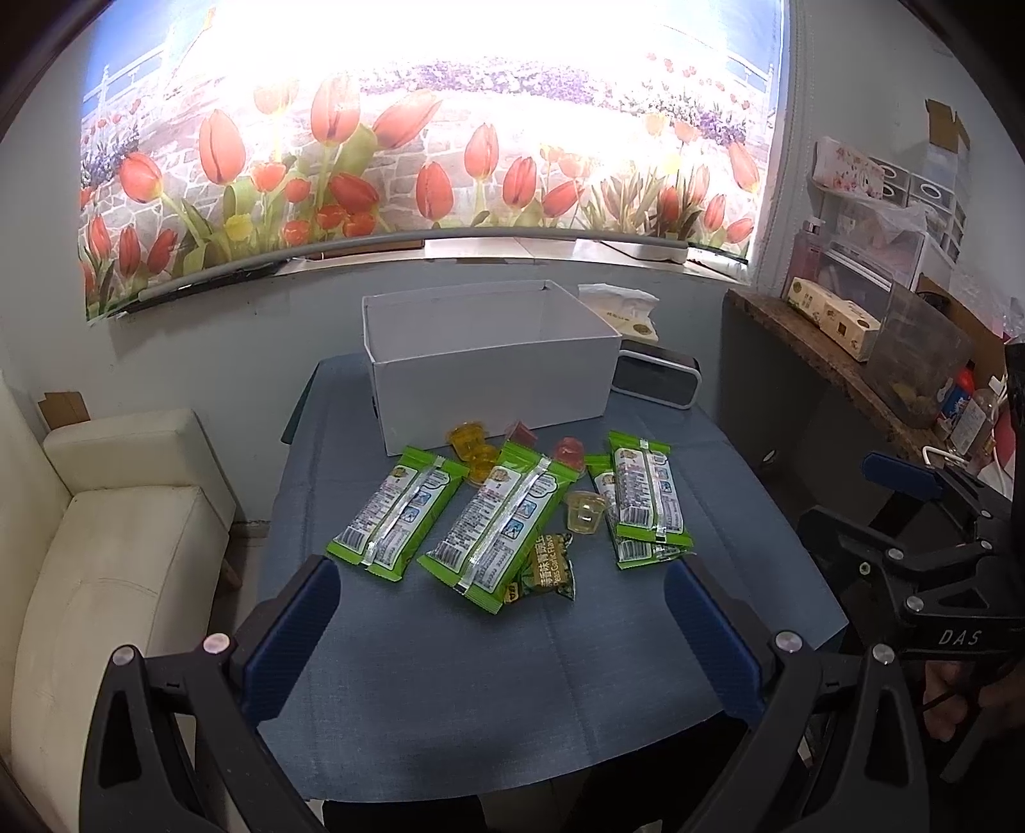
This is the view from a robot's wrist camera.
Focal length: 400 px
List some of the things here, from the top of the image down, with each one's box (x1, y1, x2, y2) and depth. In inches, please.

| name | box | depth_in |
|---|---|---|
| white cardboard box | [363, 281, 620, 455] | 15.7 |
| green snack packet | [609, 431, 693, 547] | 14.0 |
| green snack packet | [418, 441, 578, 614] | 12.3 |
| green snack packet | [327, 447, 468, 581] | 13.3 |
| green snack packet | [585, 455, 688, 569] | 13.4 |
| clear plastic container | [564, 491, 606, 534] | 14.1 |
| green snack packet | [504, 533, 575, 604] | 12.4 |

